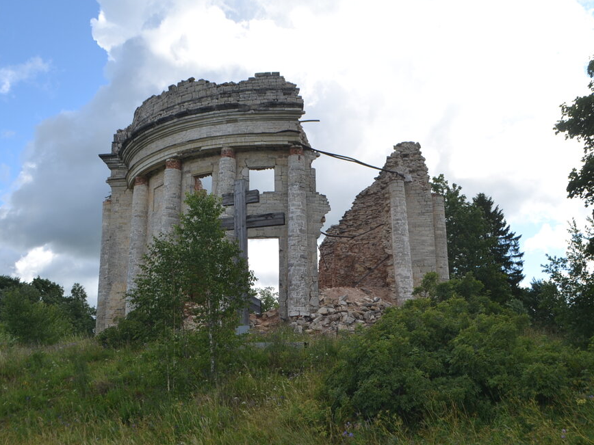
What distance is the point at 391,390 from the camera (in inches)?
283

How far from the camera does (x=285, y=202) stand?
18541 mm

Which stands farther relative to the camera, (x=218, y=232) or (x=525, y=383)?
(x=218, y=232)

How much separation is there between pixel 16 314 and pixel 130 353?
34.8ft

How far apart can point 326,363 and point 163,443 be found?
371cm

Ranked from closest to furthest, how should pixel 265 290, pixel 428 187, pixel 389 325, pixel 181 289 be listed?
pixel 389 325 → pixel 181 289 → pixel 428 187 → pixel 265 290

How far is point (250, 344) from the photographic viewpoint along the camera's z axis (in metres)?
11.8

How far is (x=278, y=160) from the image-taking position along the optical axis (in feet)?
61.9

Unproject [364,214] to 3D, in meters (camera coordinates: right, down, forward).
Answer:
(2.50, -0.31, 20.80)

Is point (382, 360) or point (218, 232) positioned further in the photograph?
point (218, 232)

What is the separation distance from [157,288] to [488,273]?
21212mm

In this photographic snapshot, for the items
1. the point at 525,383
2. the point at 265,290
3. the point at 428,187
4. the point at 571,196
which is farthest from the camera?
the point at 265,290

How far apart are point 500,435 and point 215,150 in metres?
14.3

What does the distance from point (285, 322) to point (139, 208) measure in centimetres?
720

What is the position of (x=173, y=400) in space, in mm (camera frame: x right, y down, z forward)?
(-2038, 2946, 9327)

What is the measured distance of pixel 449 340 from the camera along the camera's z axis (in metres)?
8.61

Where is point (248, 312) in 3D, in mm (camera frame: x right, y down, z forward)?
(-1238, 2299, 14463)

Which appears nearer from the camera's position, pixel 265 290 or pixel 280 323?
pixel 280 323

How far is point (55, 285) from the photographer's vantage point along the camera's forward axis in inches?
1783

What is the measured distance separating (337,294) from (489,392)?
36.4 ft

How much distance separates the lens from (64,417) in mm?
9251

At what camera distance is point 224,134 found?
18513 millimetres

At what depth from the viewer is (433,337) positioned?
28.4ft
